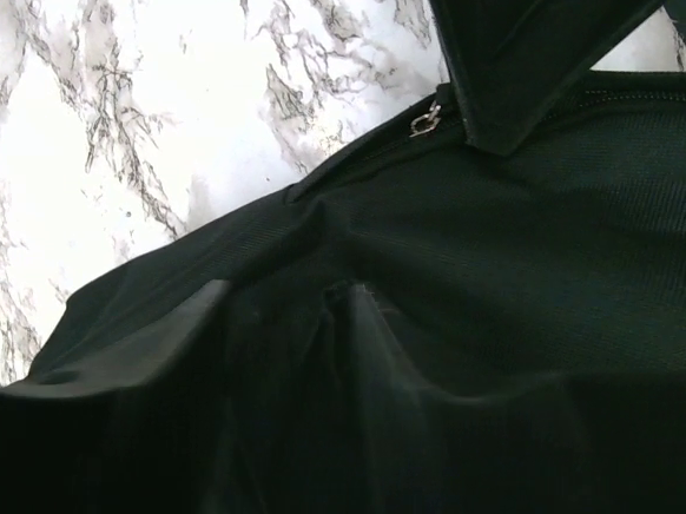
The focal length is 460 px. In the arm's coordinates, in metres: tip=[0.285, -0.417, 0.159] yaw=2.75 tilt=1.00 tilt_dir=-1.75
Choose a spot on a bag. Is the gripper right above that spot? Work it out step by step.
Bag: pixel (439, 325)
Going straight down, the gripper lands at: (323, 291)
Error right in the picture ≈ 0.044 m
Error up in the picture ≈ -0.012 m
Picture right, in the arm's axes = (cos(yaw), sin(yaw)) = (cos(2.75), sin(2.75)) = (-0.924, 0.382)
Picture up, in the arm's axes = (-sin(yaw), cos(yaw)) = (-0.382, -0.924)
Move = error right × picture right + error up × picture up = 0.044 × (-0.924, 0.382) + (-0.012) × (-0.382, -0.924) = (-0.036, 0.028) m
New position = tip + move = (0.285, -0.417) + (-0.036, 0.028) = (0.249, -0.389) m
Length of the move = √((-0.036)² + 0.028²) = 0.046 m
Lined up (within 0.02 m)? 0.046 ≥ 0.02, so no
